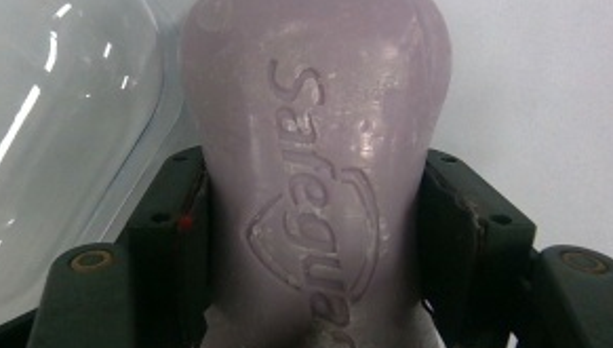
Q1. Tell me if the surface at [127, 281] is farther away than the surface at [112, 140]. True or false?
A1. false

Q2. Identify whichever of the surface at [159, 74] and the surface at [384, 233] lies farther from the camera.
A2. The surface at [159, 74] is further away.

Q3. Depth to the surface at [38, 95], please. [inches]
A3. 3.9 inches from the camera.

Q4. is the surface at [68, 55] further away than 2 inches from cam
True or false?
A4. true

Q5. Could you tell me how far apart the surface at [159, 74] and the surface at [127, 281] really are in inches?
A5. It comes to 2.2 inches.

